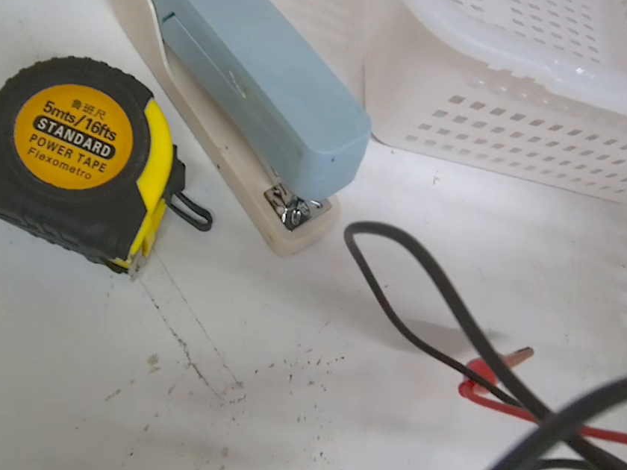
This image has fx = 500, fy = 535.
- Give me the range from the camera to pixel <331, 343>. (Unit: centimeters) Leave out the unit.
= 23
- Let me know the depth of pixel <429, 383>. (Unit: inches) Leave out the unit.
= 9
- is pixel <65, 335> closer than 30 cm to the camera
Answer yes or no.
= Yes.
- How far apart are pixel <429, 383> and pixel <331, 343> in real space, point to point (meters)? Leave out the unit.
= 0.05
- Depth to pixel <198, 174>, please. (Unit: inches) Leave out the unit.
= 9
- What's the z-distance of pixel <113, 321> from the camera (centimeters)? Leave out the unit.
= 20
